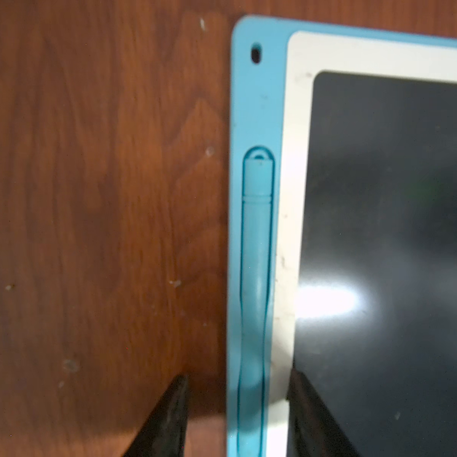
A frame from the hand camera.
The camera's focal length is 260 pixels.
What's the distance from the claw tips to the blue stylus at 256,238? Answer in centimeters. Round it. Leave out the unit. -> 5
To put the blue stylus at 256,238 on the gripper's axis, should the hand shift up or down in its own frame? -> up
